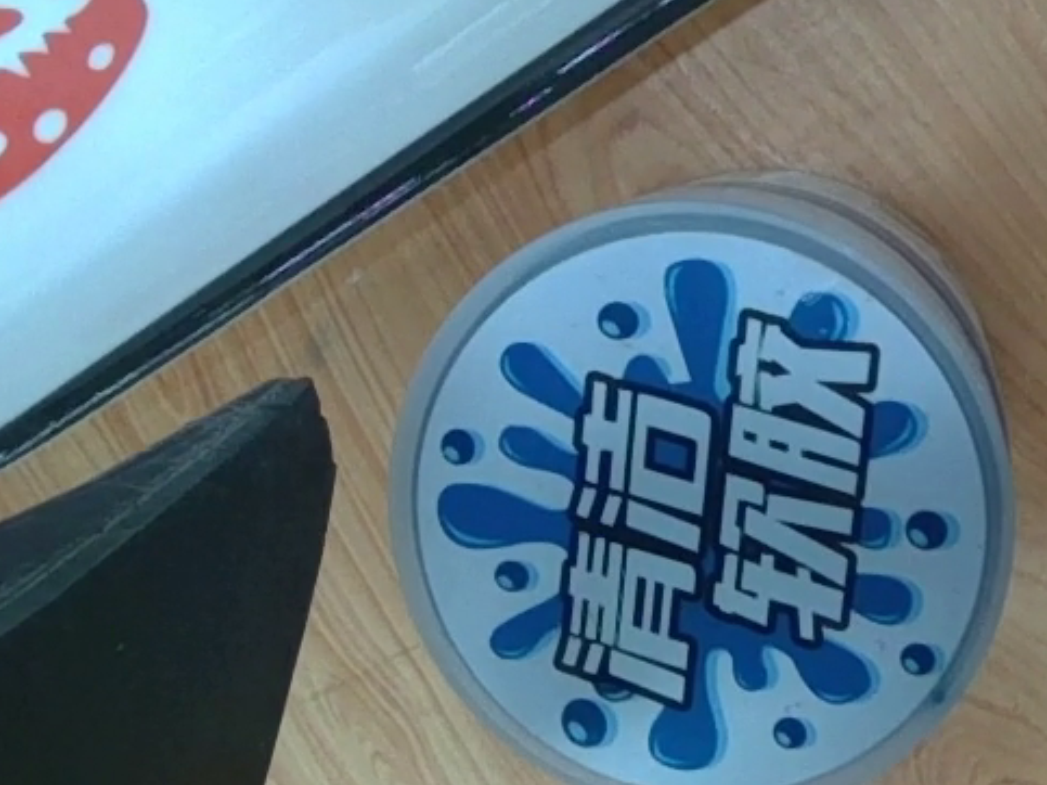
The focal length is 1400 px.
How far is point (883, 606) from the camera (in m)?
0.138
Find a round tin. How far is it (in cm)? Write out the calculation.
Position in the image: (703, 484)
Edges: (401, 576), (1005, 437)
Apparent size = √((1005 − 401)² + (576 − 437)²) = 620 px
Physical size ≈ 6.4 cm
Depth = focal length × physical size / apparent size = 1400 × 6.4 / 620 = 14.5 cm
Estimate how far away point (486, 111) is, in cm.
19.3
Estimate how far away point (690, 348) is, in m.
0.139
